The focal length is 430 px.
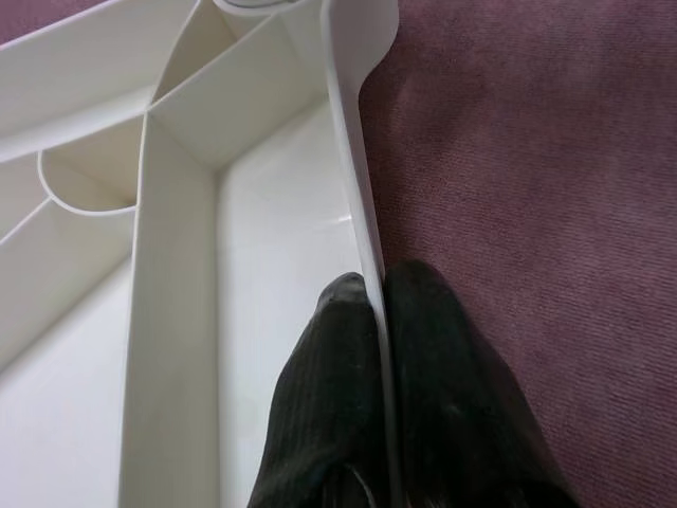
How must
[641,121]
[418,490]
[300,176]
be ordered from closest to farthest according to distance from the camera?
1. [418,490]
2. [641,121]
3. [300,176]

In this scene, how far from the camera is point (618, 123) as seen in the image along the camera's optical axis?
0.124 m

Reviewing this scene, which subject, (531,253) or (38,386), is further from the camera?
(38,386)

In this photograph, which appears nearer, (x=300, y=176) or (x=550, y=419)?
(x=550, y=419)

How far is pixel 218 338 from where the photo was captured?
13.9 cm

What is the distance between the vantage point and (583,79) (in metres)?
0.132

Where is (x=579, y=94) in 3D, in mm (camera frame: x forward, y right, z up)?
(130, 74, 49)

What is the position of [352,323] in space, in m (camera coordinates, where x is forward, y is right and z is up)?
(0.070, 0.002, -0.012)

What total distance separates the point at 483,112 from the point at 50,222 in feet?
0.544

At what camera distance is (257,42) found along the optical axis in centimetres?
13.7

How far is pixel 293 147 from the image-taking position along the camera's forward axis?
158mm

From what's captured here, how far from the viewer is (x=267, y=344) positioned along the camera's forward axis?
0.132 meters

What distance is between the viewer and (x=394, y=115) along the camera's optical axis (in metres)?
0.146

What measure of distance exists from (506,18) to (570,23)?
0.021m

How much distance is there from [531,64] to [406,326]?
0.377 feet

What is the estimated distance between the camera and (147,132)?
0.149 meters

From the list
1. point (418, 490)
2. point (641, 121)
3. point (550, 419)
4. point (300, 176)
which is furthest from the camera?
point (300, 176)

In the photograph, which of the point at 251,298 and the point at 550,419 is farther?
the point at 251,298

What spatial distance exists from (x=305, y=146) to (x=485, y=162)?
6.4 cm

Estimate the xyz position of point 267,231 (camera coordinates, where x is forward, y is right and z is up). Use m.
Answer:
(0.150, -0.026, 0.008)

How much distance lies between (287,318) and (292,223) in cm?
3.4

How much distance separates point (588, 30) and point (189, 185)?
0.148m

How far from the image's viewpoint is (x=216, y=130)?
6.24 inches
